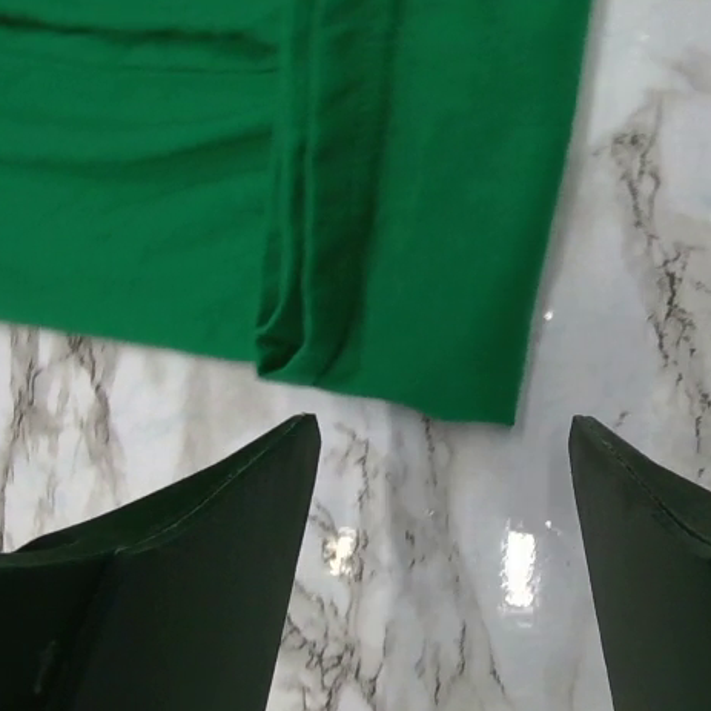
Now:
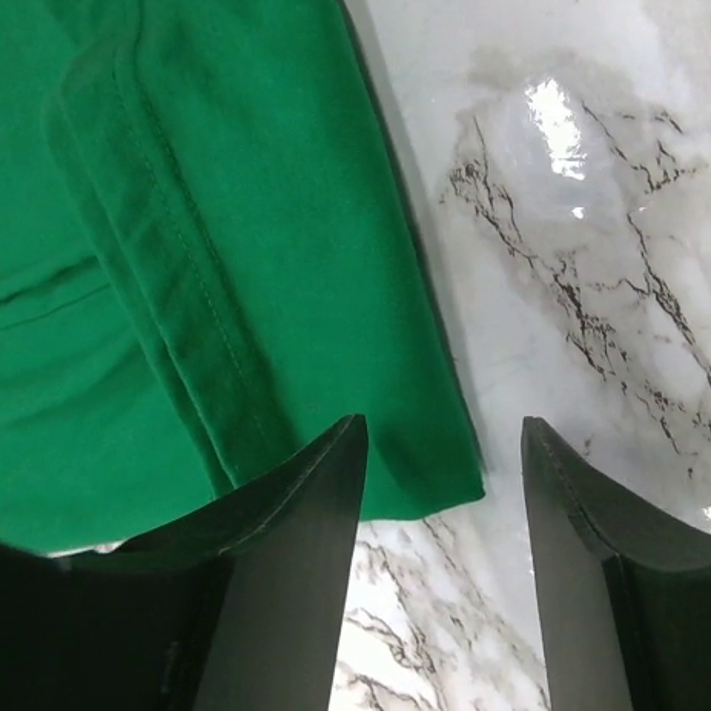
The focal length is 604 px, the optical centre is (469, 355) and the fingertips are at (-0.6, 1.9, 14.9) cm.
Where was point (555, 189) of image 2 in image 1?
[700, 190]
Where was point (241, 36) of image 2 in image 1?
out of view
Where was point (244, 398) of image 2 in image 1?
[346, 234]
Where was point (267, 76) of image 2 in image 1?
out of view
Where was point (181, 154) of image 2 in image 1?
out of view
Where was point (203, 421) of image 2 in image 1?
[307, 234]
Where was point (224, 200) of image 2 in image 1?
[425, 47]
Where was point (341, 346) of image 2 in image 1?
[457, 231]
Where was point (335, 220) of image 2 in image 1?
[519, 116]
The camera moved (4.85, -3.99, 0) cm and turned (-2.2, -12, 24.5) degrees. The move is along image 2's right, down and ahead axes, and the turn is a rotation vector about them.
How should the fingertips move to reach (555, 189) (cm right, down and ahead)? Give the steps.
In image 1: (700, 190)
Lens distortion: small
Without the rotation = (700, 190) rotated by (2.2, 12, -24.5) degrees = (751, 29)
Disparity in x = 751 − 555 = 196 px
Pixels from centre = 751 − 469 = 282 px
Depth = (focal length × move right − pixels from centre × move ahead) / disparity = (604 × 4.85 − 282 × 0) / 196 = (2929.4 − 0) / 196 = 2929.4 / 196 = 14.9 cm
Right of the camera = (x − centre x) × depth / focal length = (555 − 469) × 14.9 / 604 = 2.1 cm
Down from the camera = (y − centre y) × depth / focal length = (189 − 355) × 14.9 / 604 = -4.1 cm
Offset = (right, down, depth) − fingertips = (2.1, -4.1, 14.9) − (-0.6, 1.9, 14.9) = (2.7, -6.0, 0.0) cm
Between the fingers? no
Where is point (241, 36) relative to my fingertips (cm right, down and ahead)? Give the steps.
In image 1: out of view, so can't triangulate
Depth ≈ 14.1 cm
Right of the camera ≈ -5.4 cm
Down from the camera ≈ -7.6 cm
Offset = (right, down, depth) − fingertips = (-5.4, -7.6, 14.1) − (-0.6, 1.9, 14.9) = (-4.8, -9.5, -0.8) cm
Between the fingers? no
